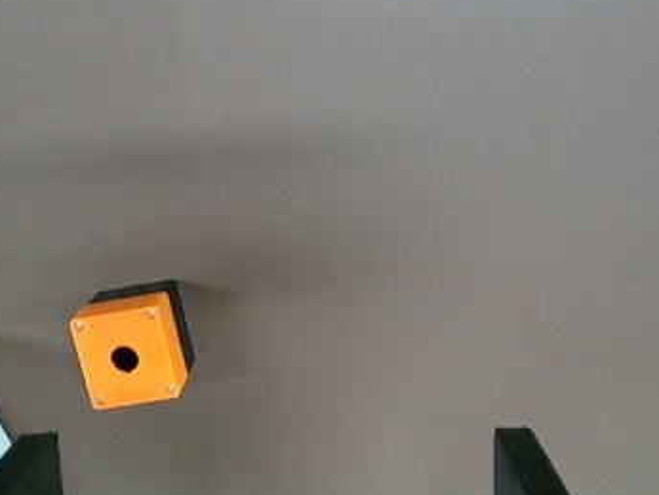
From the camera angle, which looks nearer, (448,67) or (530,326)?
(448,67)

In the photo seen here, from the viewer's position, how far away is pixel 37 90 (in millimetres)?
586

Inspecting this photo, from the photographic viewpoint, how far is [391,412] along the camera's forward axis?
66.3 cm

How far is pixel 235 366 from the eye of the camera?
25.79 inches

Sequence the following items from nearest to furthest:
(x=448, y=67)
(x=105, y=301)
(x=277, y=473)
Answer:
(x=448, y=67), (x=105, y=301), (x=277, y=473)

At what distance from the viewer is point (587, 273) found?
617mm

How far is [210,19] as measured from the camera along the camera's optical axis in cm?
56.4

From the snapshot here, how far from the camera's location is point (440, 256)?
61.7cm

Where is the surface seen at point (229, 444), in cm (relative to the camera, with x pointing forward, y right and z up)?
(68.0, -9.0, -17.5)

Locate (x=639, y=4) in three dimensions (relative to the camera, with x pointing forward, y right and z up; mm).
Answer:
(549, 238, 186)

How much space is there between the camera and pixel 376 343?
0.644 meters

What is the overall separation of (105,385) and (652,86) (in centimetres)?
49.0

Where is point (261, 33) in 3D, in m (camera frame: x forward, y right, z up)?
(0.566, -0.053, 0.169)

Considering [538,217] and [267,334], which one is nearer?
[538,217]

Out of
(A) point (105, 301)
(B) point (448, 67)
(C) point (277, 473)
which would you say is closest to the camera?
(B) point (448, 67)

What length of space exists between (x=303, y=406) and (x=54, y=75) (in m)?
0.352

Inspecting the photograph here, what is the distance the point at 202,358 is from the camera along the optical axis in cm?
65.4

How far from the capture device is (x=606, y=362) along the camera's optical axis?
2.104ft

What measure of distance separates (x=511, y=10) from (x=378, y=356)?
0.308 m

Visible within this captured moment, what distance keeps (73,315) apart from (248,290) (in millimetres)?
155

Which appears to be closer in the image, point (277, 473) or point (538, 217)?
point (538, 217)

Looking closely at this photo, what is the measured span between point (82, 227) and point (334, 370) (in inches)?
9.71

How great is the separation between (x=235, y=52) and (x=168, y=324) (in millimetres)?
222
